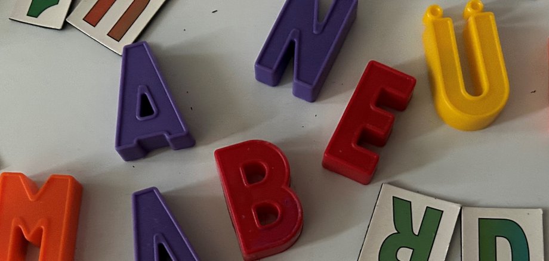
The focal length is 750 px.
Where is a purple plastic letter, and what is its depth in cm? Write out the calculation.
Position in the image: (146, 107)
Opposite edges: (134, 44), (154, 149)
Apparent span = √((154 − 134)² + (149 − 44)²) = 107 px
Actual span ≈ 3.4 cm
Depth = focal length × actual span / apparent span = 750 × 3.4 / 107 = 23.8 cm
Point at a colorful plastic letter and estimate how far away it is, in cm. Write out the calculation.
Position in the image: (367, 121)
Opposite edges: (341, 174), (394, 69)
Apparent span = √((394 − 341)² + (174 − 69)²) = 118 px
Actual span ≈ 3.6 cm
Depth = focal length × actual span / apparent span = 750 × 3.6 / 118 = 22.9 cm
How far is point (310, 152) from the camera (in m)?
0.24
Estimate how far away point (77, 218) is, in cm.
23.5
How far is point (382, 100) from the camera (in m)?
0.24
